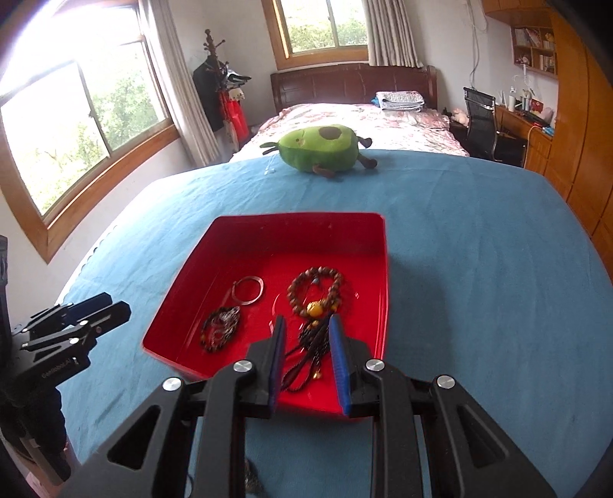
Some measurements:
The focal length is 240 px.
How far would I have to move to get from the green avocado plush at 319,150 to the point at 305,305 in a straight line?

12.9 inches

Tell me which of the black tassel at 314,343 and the green avocado plush at 319,150 sits nearer to the lens.

The black tassel

What margin of depth does the point at 415,177 have over the point at 305,305?

5.9 inches

How far would I have to move to get from the red tray at 299,225 to the black tassel at 314,343 in a straight line?

6.3 inches

